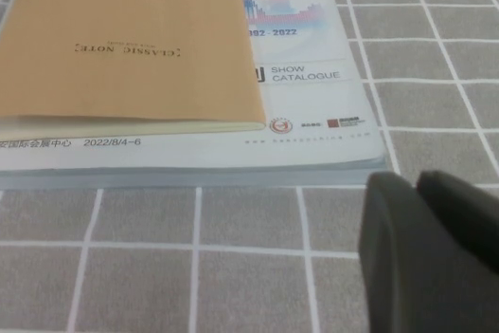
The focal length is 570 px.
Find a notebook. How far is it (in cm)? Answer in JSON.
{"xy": [121, 30], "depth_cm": 33.3}
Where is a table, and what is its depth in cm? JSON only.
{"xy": [178, 277], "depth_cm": 24.3}
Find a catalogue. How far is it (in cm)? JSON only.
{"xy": [300, 20], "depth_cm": 36.3}
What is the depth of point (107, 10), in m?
0.346
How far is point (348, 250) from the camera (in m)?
0.250
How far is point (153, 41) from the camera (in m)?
0.328
